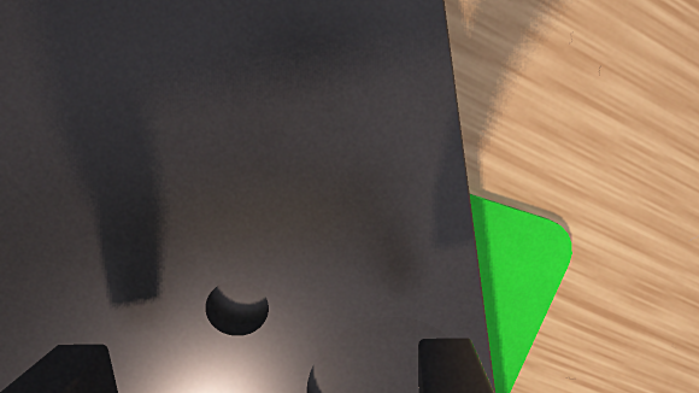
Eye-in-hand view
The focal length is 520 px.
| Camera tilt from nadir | 15 deg |
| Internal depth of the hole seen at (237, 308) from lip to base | 0.2 in |
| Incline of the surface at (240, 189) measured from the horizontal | 0 deg |
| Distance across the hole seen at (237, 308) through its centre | 0.5 in |
